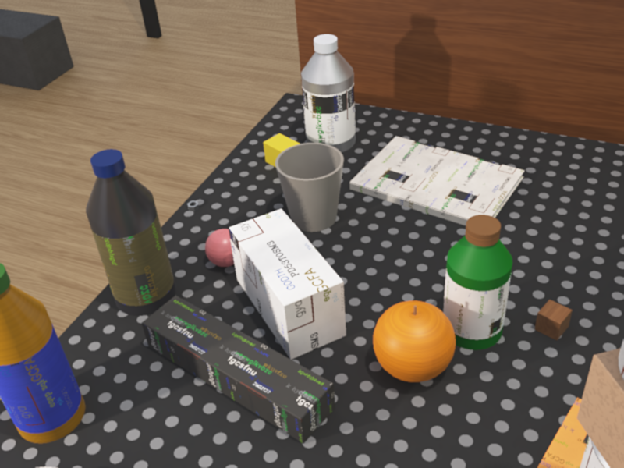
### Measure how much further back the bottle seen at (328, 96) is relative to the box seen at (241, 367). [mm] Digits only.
278

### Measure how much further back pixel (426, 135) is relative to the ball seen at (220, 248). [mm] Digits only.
219

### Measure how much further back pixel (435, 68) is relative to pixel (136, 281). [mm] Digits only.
357

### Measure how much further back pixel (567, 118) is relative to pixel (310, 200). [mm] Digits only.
235

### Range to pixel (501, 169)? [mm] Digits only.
915

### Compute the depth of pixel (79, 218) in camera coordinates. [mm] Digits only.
2304

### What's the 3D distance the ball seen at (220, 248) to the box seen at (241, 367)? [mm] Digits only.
176

